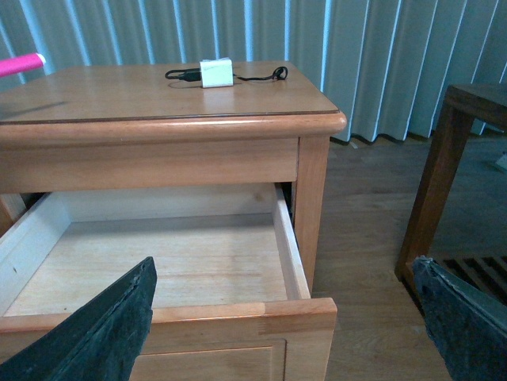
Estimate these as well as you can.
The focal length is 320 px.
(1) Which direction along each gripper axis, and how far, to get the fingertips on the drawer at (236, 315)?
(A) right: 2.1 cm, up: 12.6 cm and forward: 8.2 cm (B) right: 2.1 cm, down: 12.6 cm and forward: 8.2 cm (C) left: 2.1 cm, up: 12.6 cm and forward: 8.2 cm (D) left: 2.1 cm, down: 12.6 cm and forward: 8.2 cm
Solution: (D)
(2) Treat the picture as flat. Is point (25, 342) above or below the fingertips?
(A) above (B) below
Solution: (B)
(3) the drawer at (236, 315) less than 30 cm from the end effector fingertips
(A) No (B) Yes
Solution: (B)
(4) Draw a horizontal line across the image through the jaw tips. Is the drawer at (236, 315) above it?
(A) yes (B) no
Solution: (B)
